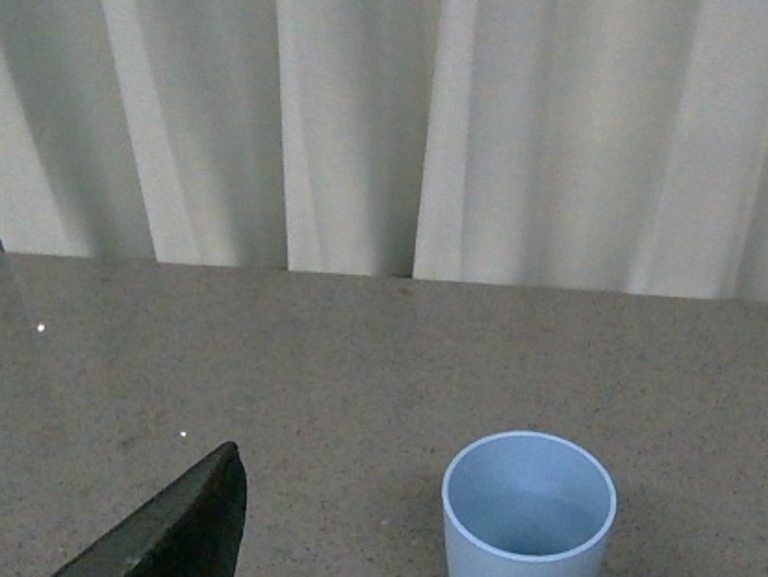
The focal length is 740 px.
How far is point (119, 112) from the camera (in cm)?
65.7
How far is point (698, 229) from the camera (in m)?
0.651
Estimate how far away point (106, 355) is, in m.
0.592
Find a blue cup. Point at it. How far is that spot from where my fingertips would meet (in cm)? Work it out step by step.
Where the fingertips would meet: pixel (538, 469), depth ≈ 10.2 cm
Blue cup: pixel (525, 496), depth ≈ 38.1 cm
Ahead = object depth - fingertip depth = 38.1 - 10.2 = 27.9 cm
Right of the fingertips ≈ 1.8 cm
Down from the fingertips ≈ 7.3 cm
Total distance = √(ahead² + right² + down²) = √(27.9² + 1.8² + 7.3²) = 28.9 cm
